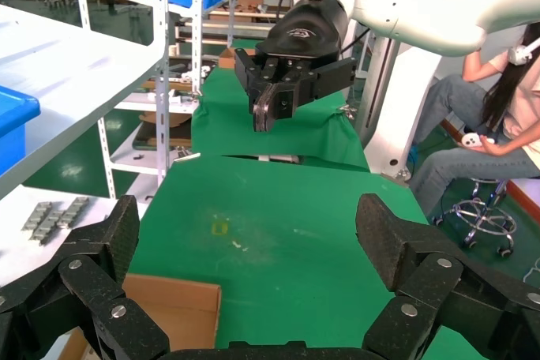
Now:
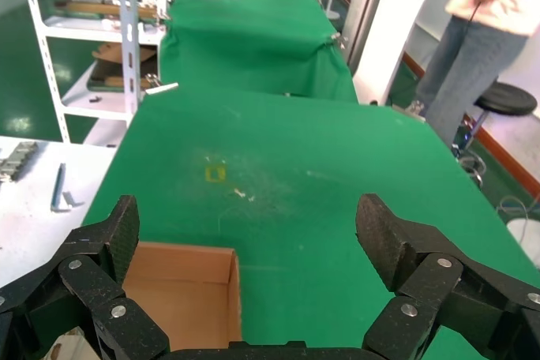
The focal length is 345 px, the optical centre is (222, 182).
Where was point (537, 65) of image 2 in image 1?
out of view
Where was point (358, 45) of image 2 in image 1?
[376, 108]
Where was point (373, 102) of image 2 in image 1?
[393, 161]
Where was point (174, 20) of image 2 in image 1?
[204, 96]
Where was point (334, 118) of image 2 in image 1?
[326, 184]
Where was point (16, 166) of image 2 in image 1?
[73, 216]
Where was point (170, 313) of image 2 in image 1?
[172, 330]
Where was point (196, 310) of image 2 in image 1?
[191, 330]
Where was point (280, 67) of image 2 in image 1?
[295, 133]
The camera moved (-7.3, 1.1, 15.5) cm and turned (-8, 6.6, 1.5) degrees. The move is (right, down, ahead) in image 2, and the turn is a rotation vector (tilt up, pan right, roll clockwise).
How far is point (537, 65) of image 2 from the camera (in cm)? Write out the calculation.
Same point in image 1: out of view, so can't triangulate
Depth by eye ≈ 192.0 cm
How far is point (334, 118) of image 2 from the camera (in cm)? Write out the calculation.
Same point in image 1: (326, 184)
Lens distortion: small
Corrected for the turn = (326, 184) rotated by (8, -6.6, -1.5) degrees = (284, 134)
Shift in x = 284 − 334 = -50 px
Pixels from centre = 284 − 222 = 62 px
Depth = (focal length × move right − pixels from centre × move ahead) ÷ shift = (345 × (-7.3) − 62 × 15.5) ÷ (-50) = (-2518.5 − 961) ÷ (-50) = -3479.5 ÷ (-50) = 69.6 cm
